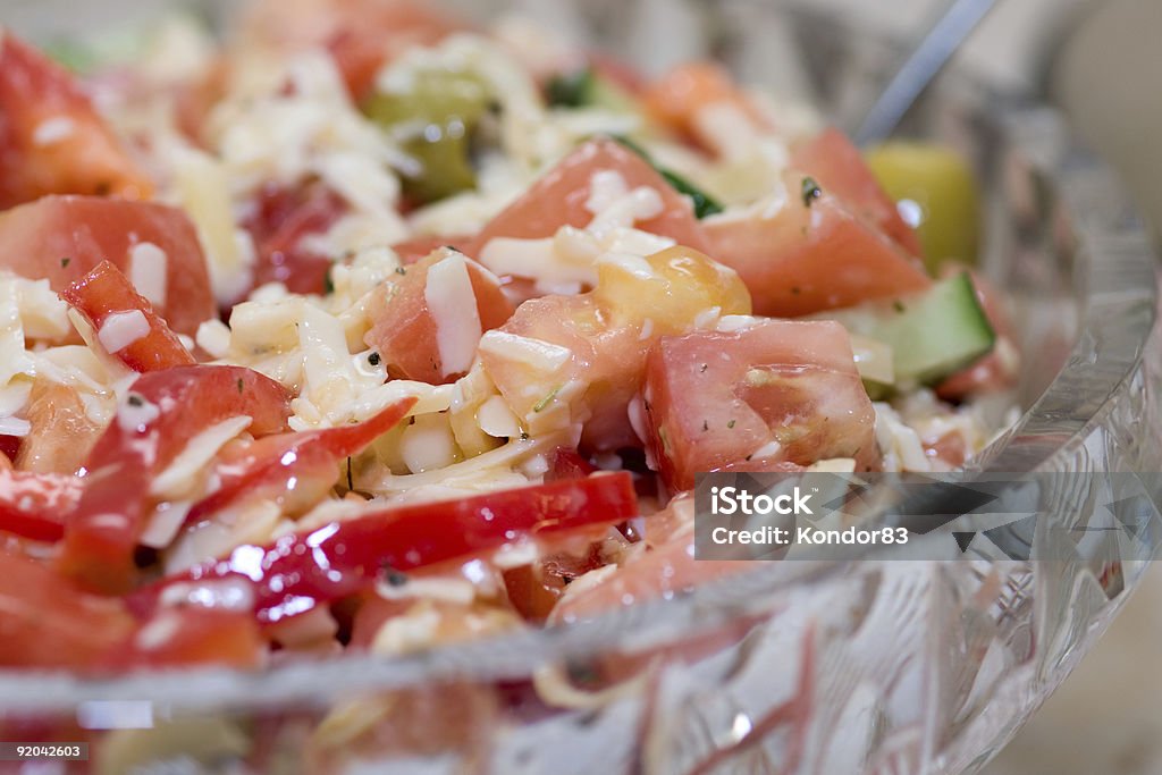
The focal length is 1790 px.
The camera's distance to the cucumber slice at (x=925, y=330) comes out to 22.5 centimetres.
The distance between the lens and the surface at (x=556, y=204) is 21.8 centimetres.
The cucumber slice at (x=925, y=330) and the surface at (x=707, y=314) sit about 4.2 centimetres from each other.
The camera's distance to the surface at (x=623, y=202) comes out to 21.4 centimetres.
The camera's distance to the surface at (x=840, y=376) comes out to 19.6 centimetres.
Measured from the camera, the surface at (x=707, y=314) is 19.5 centimetres away.
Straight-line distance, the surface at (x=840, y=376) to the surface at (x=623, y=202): 3.6 centimetres.
